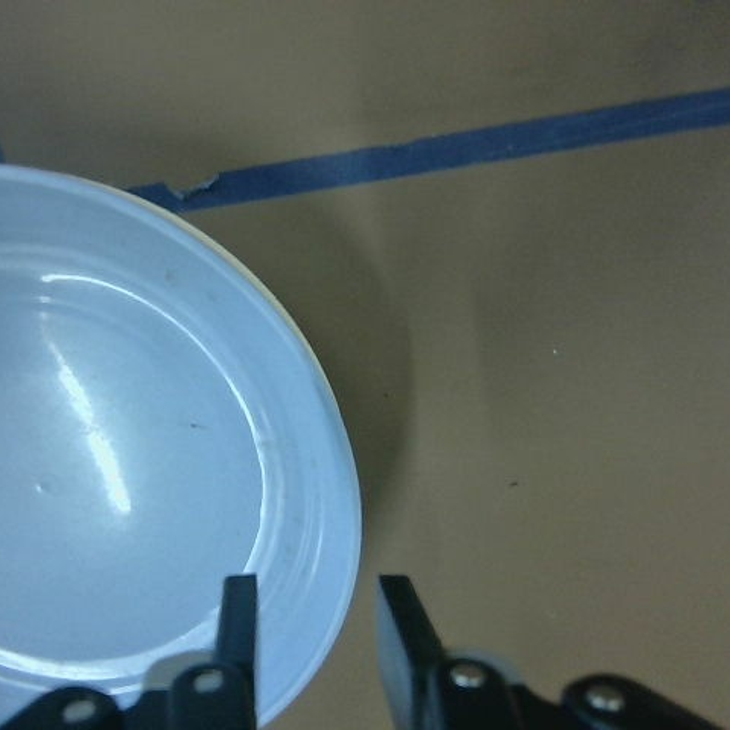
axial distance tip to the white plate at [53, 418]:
0.074 m
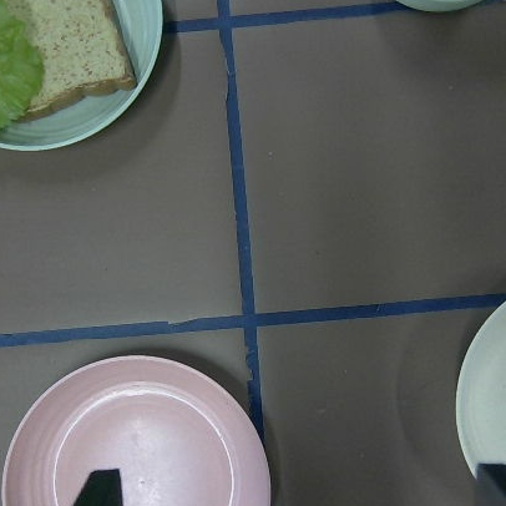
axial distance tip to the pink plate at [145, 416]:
0.289 m
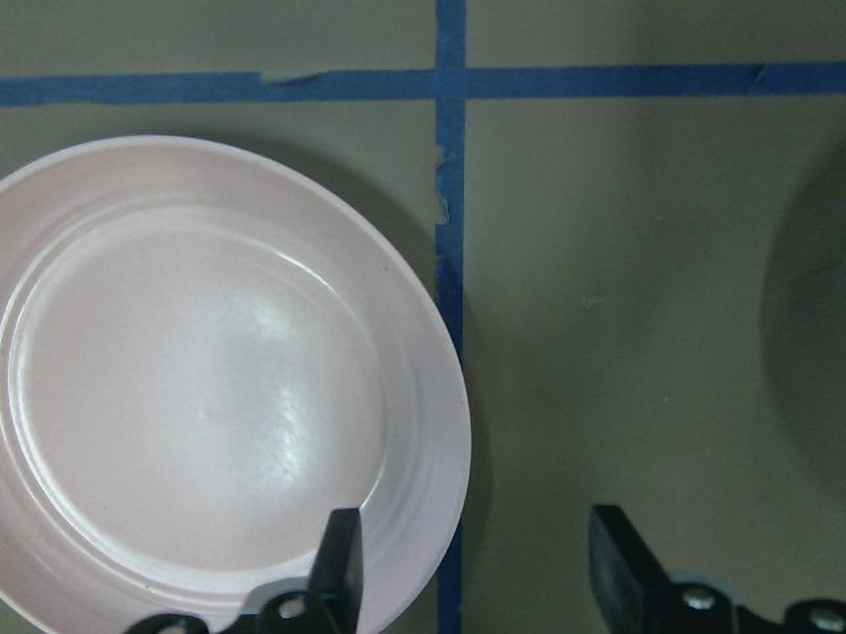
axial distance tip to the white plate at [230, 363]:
0.075 m
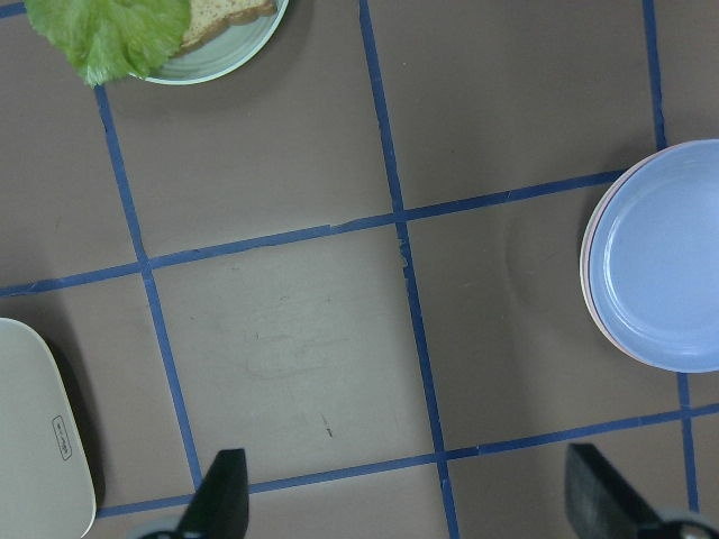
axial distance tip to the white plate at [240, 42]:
0.317 m
